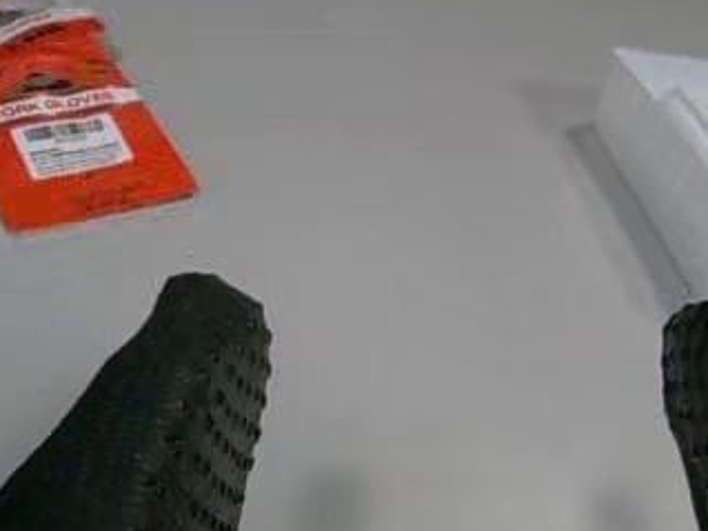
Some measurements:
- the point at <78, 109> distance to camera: 26.5 centimeters
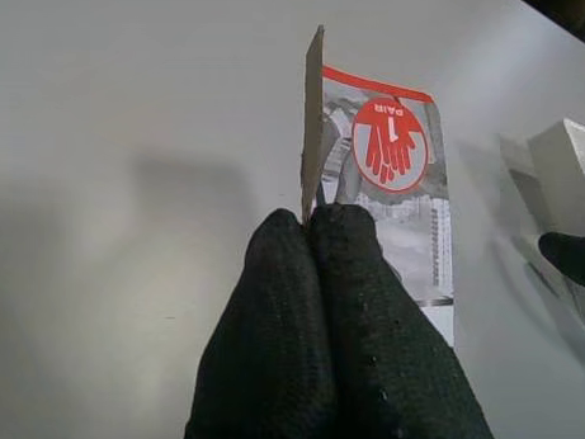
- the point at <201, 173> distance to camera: 26.1 centimeters
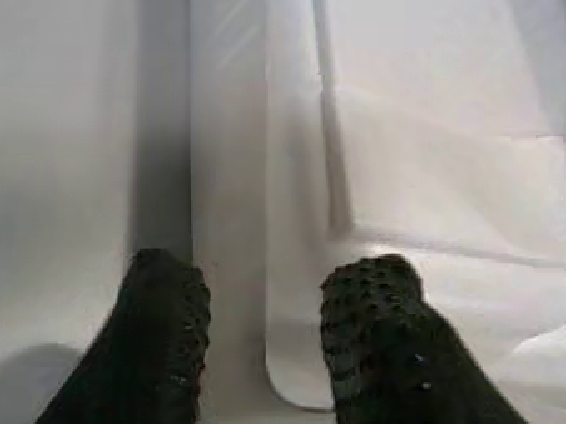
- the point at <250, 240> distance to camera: 11.6 centimeters
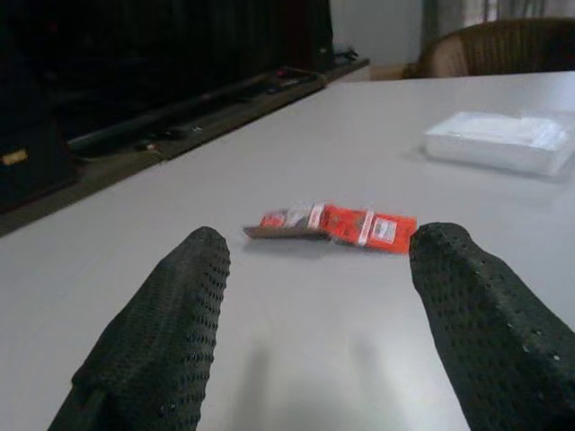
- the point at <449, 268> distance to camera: 8.0 centimeters
